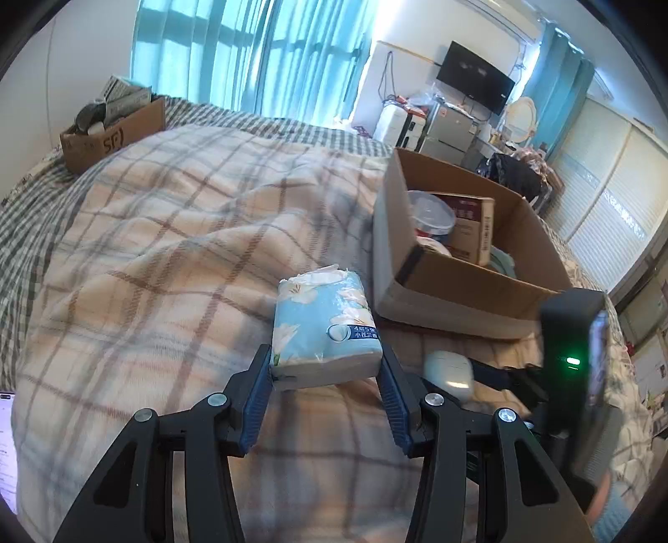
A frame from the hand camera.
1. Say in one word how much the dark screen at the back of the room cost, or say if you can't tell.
Unknown
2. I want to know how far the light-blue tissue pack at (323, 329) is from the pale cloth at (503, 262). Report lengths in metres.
0.295 metres
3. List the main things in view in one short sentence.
A black gripper, a light-blue pack, cardboard boxes, a bed with plaid bedding, curtains and a dark screen are in view.
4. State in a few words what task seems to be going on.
Picking up or placing a tissue pack
